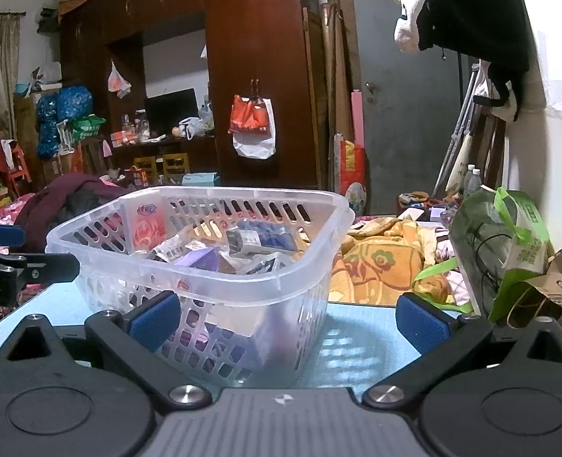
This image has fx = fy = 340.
Depth-wise, of the spot at column 430, row 132 and the spot at column 152, row 199, the nearer is the spot at column 152, row 199.
Between the spot at column 197, row 65 and the spot at column 479, row 214, the greater distance from the camera belongs to the spot at column 197, row 65.
Subtracting the depth of the spot at column 182, row 202 from that of the spot at column 278, row 184 gives 202 centimetres.
Going straight from the spot at column 91, row 136 to the spot at column 152, row 199 covers 281 centimetres.
The distance between the lens and the spot at column 91, row 136 is 263 centimetres.
